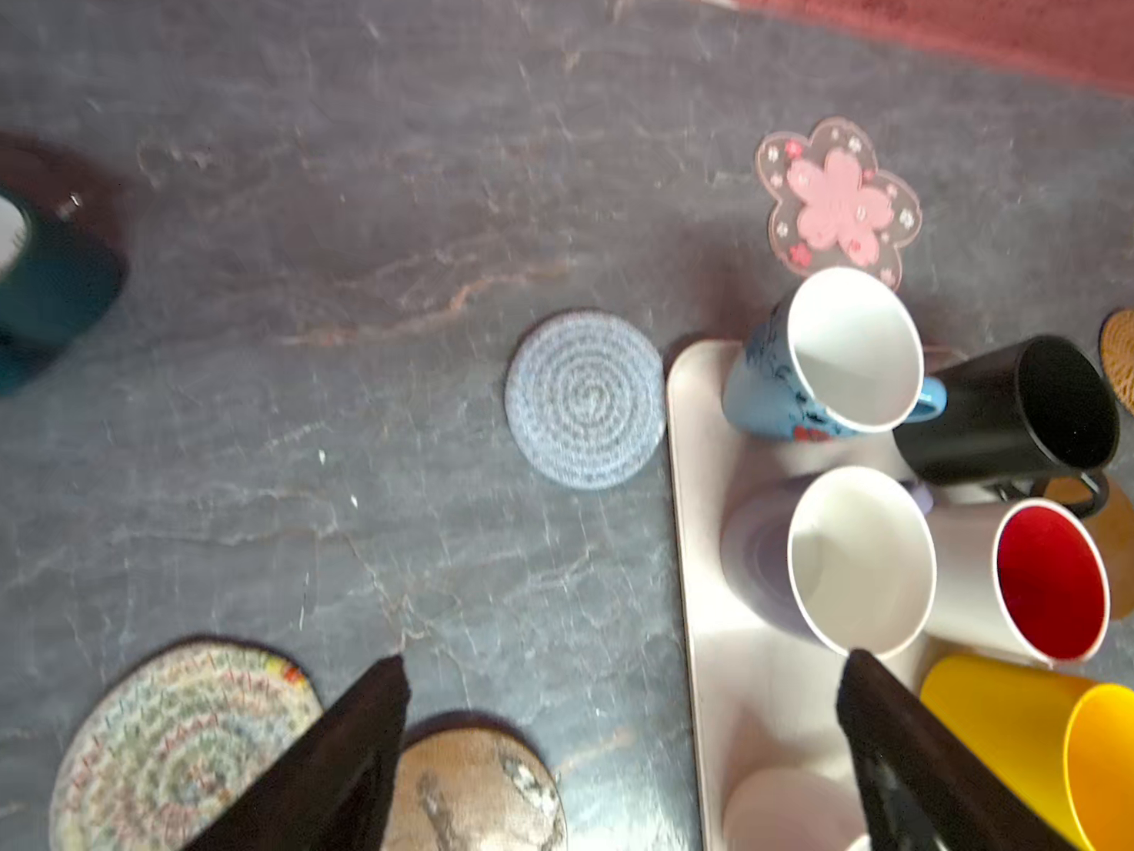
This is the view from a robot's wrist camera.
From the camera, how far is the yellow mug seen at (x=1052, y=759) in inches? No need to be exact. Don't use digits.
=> Ten inches
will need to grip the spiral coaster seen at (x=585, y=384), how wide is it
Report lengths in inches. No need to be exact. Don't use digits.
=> Four inches
